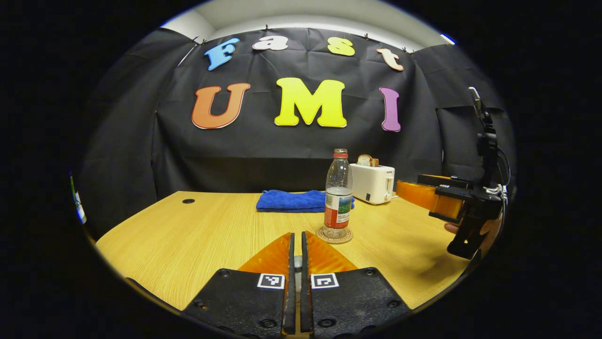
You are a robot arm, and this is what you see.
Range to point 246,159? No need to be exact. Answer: 61 centimetres.
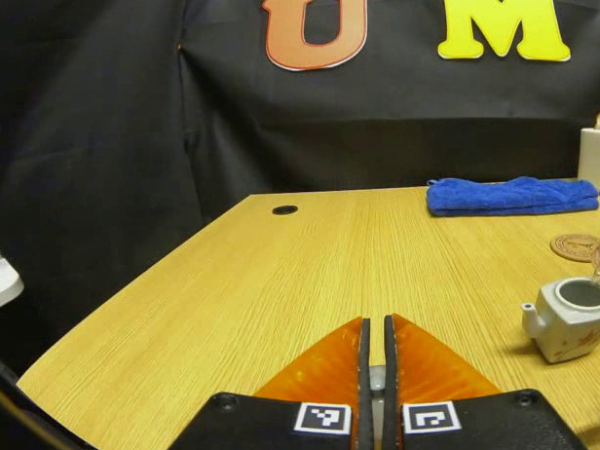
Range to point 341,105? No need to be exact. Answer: 65 centimetres.
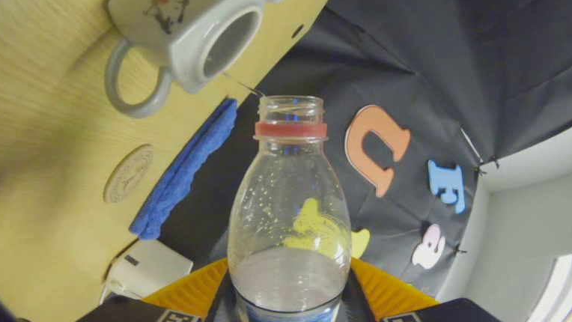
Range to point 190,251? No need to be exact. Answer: 61 centimetres.
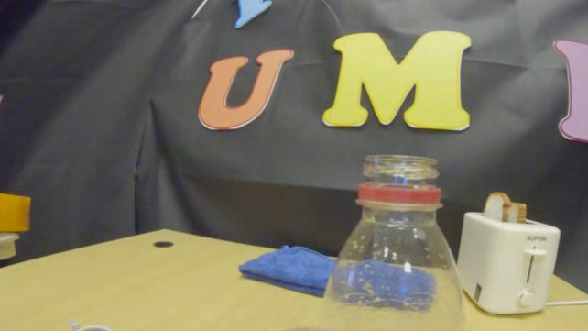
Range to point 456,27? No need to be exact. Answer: 62 centimetres.
